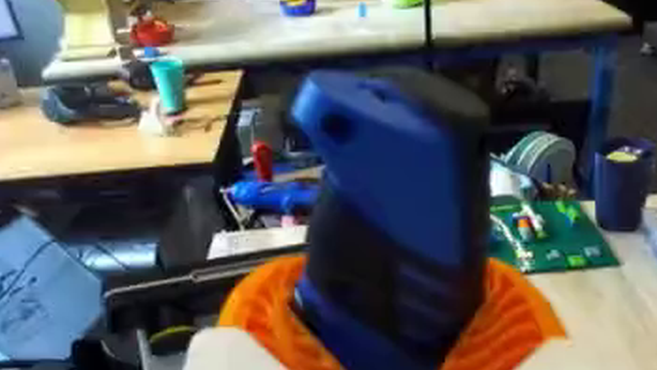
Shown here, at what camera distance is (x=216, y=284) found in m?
0.28

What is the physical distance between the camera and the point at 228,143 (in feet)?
5.64

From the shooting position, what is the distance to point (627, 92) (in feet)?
12.16

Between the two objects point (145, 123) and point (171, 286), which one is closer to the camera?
point (171, 286)

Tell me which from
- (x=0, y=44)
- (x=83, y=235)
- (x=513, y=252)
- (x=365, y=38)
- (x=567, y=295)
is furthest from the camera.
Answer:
(x=365, y=38)

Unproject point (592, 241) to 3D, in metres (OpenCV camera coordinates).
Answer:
(0.327, 0.070, 0.829)

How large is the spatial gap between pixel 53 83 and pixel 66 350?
1.58 m

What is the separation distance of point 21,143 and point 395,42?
1.15 meters

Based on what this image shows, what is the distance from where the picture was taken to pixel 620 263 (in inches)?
30.95

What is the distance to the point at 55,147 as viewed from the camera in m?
1.65

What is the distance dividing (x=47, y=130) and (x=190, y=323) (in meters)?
1.62

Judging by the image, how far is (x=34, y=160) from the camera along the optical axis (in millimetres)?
1590

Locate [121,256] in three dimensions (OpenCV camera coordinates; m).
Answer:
(-0.453, 0.159, 1.540)

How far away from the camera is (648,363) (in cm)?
63.4

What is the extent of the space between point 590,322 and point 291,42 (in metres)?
1.75

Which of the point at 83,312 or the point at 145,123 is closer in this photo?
the point at 83,312

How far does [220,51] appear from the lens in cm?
225.6
